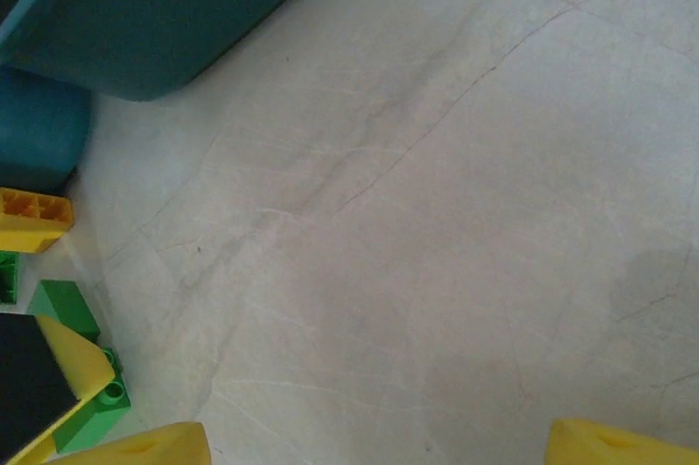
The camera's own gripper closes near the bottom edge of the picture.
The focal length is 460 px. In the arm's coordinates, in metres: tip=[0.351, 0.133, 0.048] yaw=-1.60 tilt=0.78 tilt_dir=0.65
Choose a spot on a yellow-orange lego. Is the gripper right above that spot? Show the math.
Yellow-orange lego: pixel (33, 221)
Going straight down, the gripper lands at: (445, 414)
Offset right in the image ≈ -0.205 m
Offset up in the image ≈ 0.076 m
Image right, in the arm's axes = (cos(yaw), sin(yaw)) = (cos(-1.60), sin(-1.60)) = (-0.029, -1.000)
Image up, in the arm's axes = (-sin(yaw), cos(yaw)) = (1.000, -0.029)
Move = offset right · image right + offset up · image up = -0.205 · (-0.029, -1.000) + 0.076 · (1.000, -0.029) = (0.082, 0.203) m
Target = tip + move = (0.351, 0.133) + (0.082, 0.203) = (0.433, 0.336) m
Distance to move = √(0.082² + 0.203²) = 0.219 m
Lined up (within 0.02 m)? 0.219 ≥ 0.02, so no
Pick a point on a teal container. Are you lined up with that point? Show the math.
Teal container: pixel (127, 35)
Going straight down, the gripper lands at: (445, 414)
Offset right in the image ≈ -0.091 m
Offset up in the image ≈ 0.120 m
Image right, in the arm's axes = (cos(yaw), sin(yaw)) = (cos(-1.60), sin(-1.60)) = (-0.029, -1.000)
Image up, in the arm's axes = (-sin(yaw), cos(yaw)) = (1.000, -0.029)
Move = offset right · image right + offset up · image up = -0.091 · (-0.029, -1.000) + 0.120 · (1.000, -0.029) = (0.123, 0.088) m
Target = tip + move = (0.351, 0.133) + (0.123, 0.088) = (0.474, 0.221) m
Distance to move = √(0.123² + 0.088²) = 0.151 m
Lined up (within 0.02 m)? 0.151 ≥ 0.02, so no
